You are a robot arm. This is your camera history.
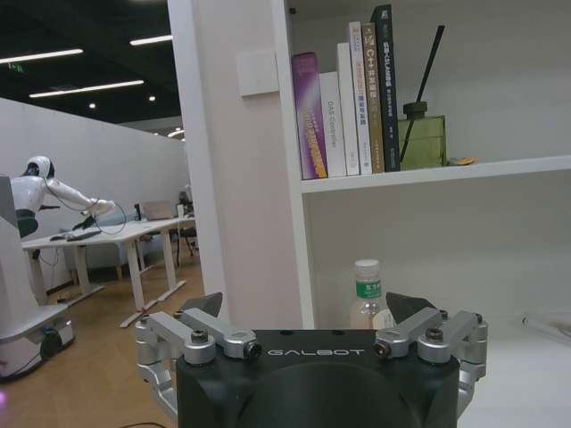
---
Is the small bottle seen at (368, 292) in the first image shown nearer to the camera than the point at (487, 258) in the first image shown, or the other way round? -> small bottle seen at (368, 292) in the first image shown
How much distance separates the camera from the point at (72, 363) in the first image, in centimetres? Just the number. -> 233.8
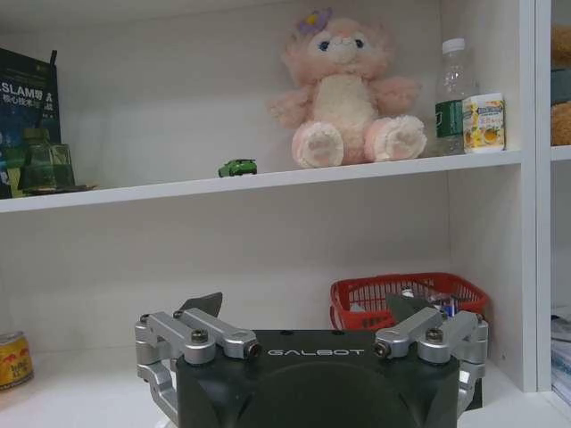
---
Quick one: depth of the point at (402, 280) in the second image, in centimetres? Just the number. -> 71.7
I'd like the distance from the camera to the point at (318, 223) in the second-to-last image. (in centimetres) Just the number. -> 78.4
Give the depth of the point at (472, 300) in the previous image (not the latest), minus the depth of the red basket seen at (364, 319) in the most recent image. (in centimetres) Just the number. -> 21.8
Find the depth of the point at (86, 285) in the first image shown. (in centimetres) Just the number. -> 378.2
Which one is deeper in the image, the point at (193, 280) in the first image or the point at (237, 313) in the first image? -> point at (193, 280) in the first image
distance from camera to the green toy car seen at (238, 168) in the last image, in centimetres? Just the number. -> 48.6
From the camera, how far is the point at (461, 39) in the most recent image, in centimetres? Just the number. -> 53.8
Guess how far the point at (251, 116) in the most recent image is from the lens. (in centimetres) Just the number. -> 69.5
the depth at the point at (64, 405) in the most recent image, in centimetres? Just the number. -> 57.9
